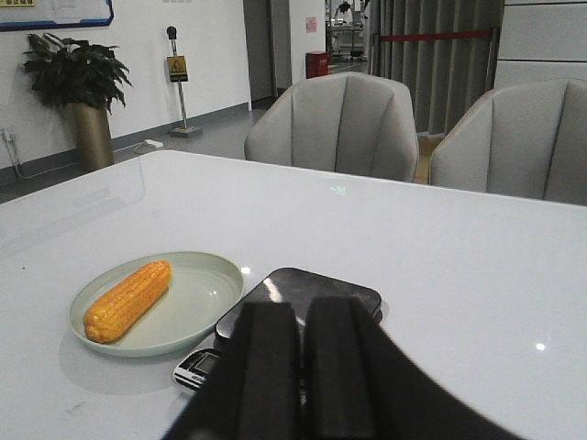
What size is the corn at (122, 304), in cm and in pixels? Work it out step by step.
True span ≈ 12.8 cm
Edge pixels: (89, 338), (166, 261)
Apparent span = √((166 − 89)² + (338 − 261)²) = 109 px
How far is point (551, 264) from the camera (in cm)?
60.3
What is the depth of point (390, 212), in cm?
78.3
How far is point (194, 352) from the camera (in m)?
0.437
